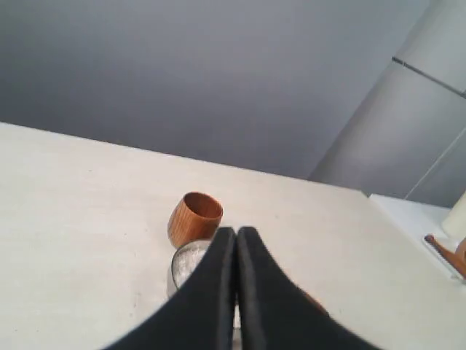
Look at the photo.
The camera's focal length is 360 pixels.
<question>Would you need to slide right to line up with the bowl at column 180, row 265? True or false?</question>
<answer>false</answer>
<question>Give the horizontal offset in the image from the fingertips to the cup at column 194, row 217.</question>
<answer>5.6 cm to the left</answer>
<question>How far off is the cup at column 194, row 217 from whoever took this picture?</question>
<answer>52.4 cm</answer>
<question>In the image seen by the wrist camera, must the arm shift upward or downward to aim at the bowl at column 180, row 265?</question>
<answer>down</answer>
<question>what's the forward distance to the bowl at column 180, row 265 from the fingertips along the gripper's pointing direction</question>
<answer>28.3 cm</answer>
